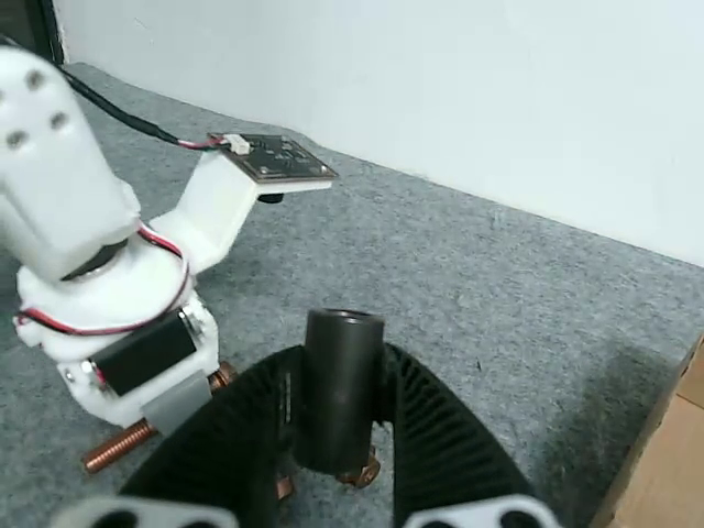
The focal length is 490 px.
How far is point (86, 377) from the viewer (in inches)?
6.14

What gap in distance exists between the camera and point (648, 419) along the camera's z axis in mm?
255

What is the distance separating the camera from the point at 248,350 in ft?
0.897

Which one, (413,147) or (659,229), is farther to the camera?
(413,147)

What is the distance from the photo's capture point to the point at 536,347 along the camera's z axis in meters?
0.303

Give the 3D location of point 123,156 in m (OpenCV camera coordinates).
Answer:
(-0.215, -0.096, 0.442)

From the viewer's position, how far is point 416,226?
1.323 ft

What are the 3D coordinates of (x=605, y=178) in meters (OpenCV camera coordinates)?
(0.196, -0.070, 0.406)

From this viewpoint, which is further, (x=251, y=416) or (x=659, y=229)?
(x=659, y=229)

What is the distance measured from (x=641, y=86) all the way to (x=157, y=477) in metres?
0.405

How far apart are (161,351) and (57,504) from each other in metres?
0.090

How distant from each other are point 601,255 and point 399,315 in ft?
0.623

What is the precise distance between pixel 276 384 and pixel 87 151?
0.083 meters

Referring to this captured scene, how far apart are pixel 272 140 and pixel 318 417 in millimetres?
125

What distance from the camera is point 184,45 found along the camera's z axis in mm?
533

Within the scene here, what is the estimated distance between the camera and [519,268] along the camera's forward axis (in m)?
0.370

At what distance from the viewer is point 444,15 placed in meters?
0.403

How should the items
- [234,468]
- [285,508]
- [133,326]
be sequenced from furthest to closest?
[285,508], [133,326], [234,468]

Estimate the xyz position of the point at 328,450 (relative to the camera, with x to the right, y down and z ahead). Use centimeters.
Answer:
(-0.9, 4.3, 11.4)

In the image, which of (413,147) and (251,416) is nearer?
(251,416)

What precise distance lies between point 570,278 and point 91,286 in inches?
12.46

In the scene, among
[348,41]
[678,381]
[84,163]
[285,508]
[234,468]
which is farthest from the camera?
[348,41]

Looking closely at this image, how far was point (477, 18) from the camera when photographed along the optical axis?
39.3 cm
